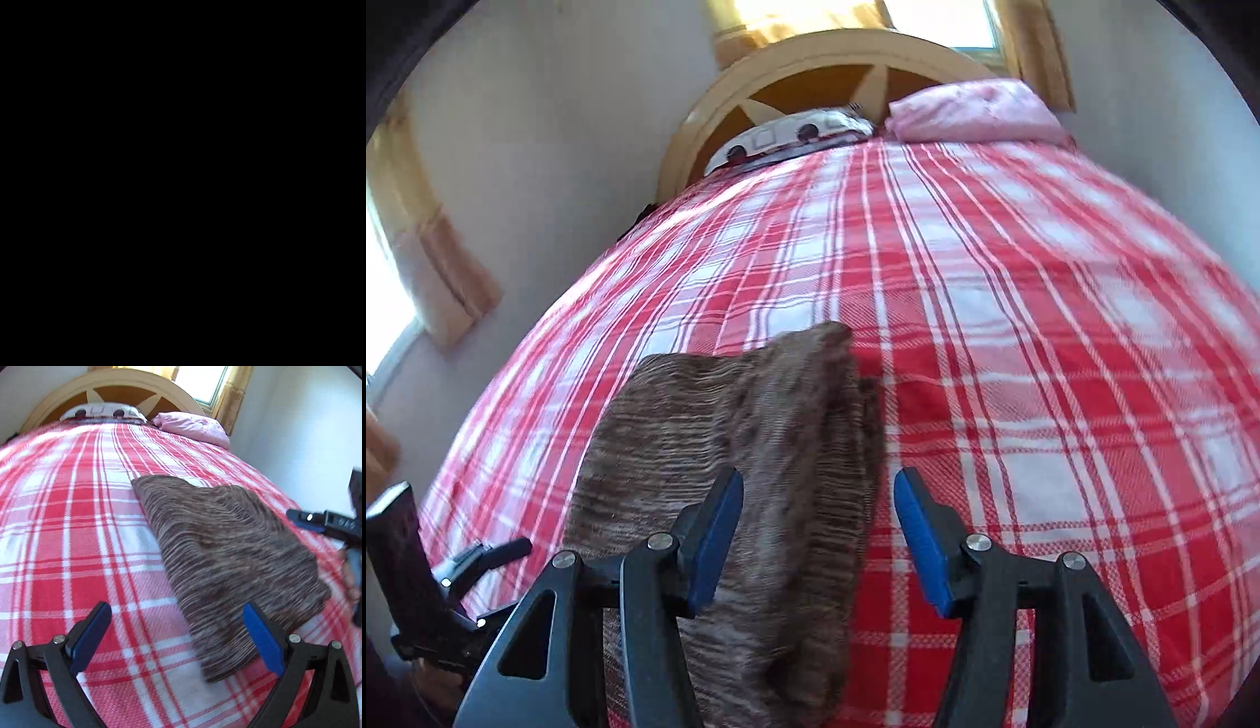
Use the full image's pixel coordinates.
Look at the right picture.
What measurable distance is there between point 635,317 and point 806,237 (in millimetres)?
260

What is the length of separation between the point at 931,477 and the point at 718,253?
1.530 feet

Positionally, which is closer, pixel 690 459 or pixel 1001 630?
pixel 1001 630

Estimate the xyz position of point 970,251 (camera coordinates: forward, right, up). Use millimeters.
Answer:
(312, 159, 138)

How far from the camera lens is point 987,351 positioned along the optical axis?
0.218m

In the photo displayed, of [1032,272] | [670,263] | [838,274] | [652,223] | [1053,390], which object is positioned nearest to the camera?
[1053,390]

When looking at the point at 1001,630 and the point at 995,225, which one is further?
the point at 995,225

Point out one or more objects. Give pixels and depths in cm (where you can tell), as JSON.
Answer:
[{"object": "patterned pillow", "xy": [796, 135], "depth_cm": 96.5}, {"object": "round wooden headboard", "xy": [813, 72]}, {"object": "pink pillow", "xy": [969, 108], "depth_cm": 70.9}]

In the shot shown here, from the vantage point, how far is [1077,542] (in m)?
0.116

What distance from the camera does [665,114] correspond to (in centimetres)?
116.6

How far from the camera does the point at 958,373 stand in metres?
0.211

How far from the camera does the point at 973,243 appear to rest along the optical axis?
324mm

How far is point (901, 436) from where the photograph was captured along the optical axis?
0.192 metres

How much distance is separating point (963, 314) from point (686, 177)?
1.705 m

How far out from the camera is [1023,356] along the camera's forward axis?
0.674 feet

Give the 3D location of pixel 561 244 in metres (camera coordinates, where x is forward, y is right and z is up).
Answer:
(1.358, -1.383, 0.760)

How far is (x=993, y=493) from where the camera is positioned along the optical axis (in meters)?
0.151

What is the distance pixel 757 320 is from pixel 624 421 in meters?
0.157
